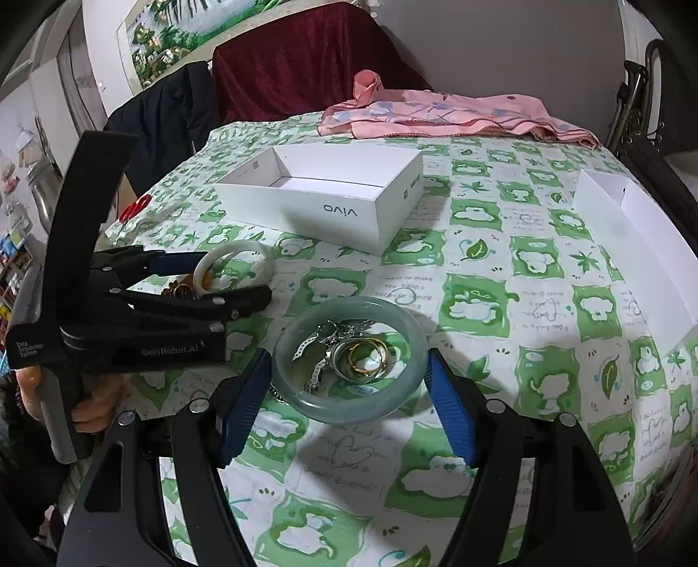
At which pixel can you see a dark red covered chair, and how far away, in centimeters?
(297,61), 45.6 centimeters

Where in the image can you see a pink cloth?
[445, 116]

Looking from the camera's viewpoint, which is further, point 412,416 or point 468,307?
point 468,307

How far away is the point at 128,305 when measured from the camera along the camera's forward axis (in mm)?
95

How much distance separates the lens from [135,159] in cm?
69.2

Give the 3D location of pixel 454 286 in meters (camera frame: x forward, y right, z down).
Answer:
(0.158, 0.067, 0.000)

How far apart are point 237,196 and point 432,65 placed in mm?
689

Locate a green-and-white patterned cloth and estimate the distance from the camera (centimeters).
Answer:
[524, 305], 13.7 centimeters

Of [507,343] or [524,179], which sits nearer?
[507,343]

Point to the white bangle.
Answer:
[236,251]

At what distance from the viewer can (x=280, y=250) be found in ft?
0.70

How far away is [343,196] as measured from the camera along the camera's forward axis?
165 millimetres

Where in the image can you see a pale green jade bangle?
(306, 399)

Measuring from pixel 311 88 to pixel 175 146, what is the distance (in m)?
0.56

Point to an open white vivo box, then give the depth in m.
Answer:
[340,210], 0.174 m

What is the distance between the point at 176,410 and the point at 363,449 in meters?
0.12

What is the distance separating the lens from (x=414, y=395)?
0.12 m

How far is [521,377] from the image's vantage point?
11.1 cm

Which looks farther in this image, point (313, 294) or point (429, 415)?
point (313, 294)

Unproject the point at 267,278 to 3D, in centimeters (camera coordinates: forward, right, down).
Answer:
(19.4, -5.9, -0.6)

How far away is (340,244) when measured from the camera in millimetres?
202

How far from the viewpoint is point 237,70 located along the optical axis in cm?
49.8

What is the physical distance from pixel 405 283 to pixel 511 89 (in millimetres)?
747
